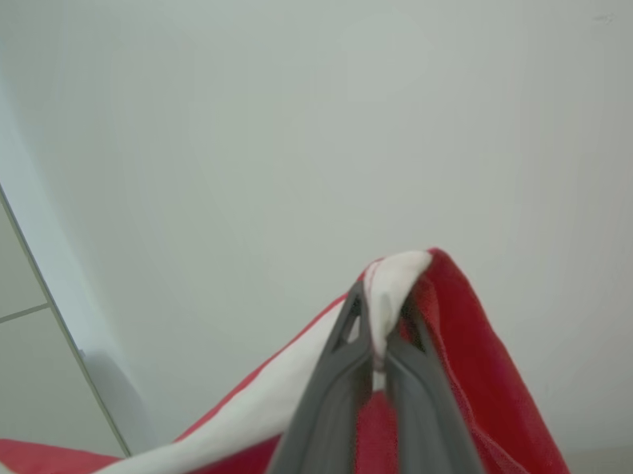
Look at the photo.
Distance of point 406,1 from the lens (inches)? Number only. 19
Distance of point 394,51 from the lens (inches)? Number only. 20
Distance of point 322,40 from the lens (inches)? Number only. 21
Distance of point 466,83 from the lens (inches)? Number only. 18
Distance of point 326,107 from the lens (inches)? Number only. 22
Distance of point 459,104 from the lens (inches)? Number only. 19
